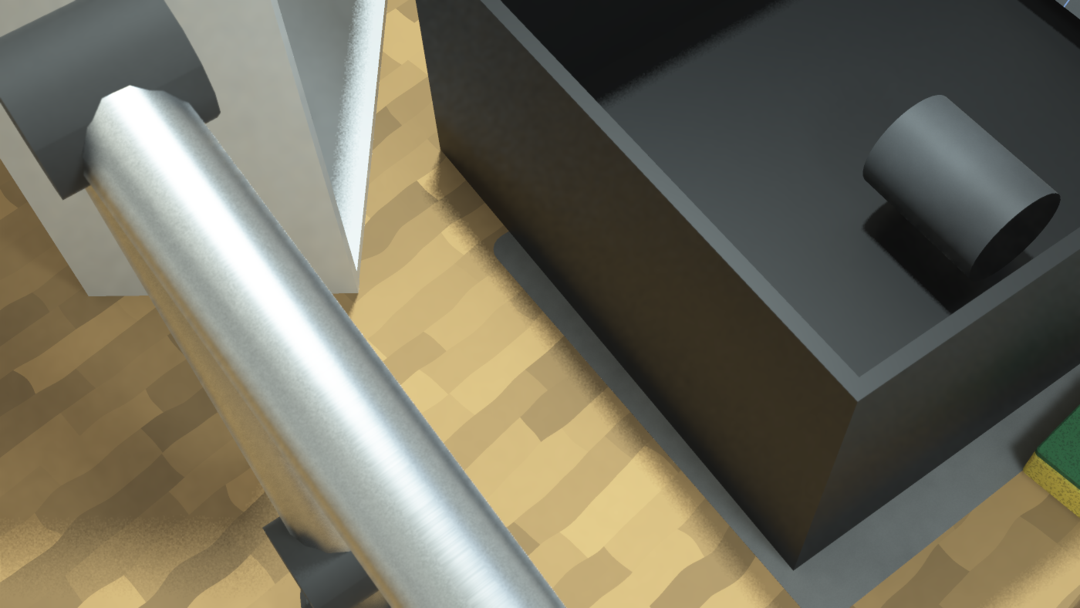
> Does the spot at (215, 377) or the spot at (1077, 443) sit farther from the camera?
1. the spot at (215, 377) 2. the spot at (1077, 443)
2
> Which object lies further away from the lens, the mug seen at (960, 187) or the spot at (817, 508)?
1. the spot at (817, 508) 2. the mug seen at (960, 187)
2
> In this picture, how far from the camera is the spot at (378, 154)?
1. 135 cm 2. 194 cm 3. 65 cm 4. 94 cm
4
